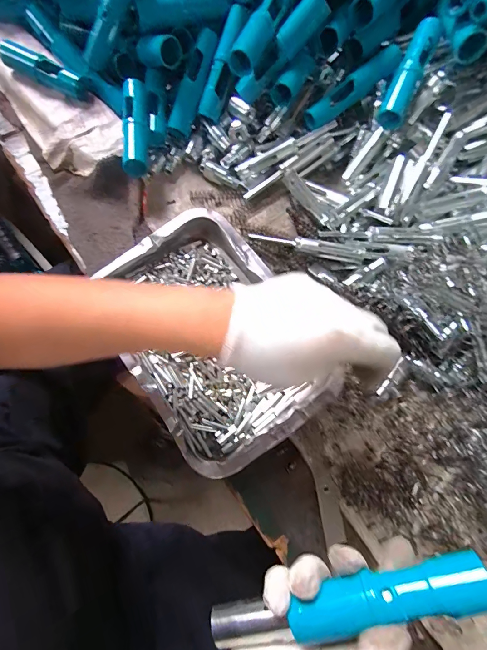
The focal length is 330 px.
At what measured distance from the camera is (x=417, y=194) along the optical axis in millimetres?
423

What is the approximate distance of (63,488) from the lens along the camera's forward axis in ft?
1.282

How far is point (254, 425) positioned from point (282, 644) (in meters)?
0.163

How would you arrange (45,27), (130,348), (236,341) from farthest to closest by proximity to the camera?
(45,27), (130,348), (236,341)

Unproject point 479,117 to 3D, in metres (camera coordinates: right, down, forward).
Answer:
(0.275, -0.244, 0.434)

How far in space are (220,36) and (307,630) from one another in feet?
1.951

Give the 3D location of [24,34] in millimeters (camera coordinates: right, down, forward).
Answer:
(-309, -405, 447)

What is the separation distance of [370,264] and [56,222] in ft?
1.283

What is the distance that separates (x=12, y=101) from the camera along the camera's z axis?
0.453 meters

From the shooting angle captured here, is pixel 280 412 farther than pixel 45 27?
No

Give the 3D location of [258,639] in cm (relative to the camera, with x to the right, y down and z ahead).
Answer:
(0.9, 21.3, 21.9)

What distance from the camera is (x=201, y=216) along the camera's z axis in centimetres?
38.0

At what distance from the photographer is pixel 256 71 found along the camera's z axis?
42.2 centimetres

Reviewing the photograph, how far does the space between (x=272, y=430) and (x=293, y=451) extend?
0.037 metres

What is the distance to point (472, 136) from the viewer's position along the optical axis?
1.436 feet

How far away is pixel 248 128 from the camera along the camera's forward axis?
1.511 feet

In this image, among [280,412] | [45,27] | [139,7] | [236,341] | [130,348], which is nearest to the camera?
[236,341]

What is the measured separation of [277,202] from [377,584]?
0.412 m

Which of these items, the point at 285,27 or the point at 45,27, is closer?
the point at 285,27

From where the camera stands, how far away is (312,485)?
330 millimetres

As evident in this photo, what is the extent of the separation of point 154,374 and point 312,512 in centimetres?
20.7

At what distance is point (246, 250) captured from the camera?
1.228 feet

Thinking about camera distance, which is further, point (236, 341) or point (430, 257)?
point (430, 257)
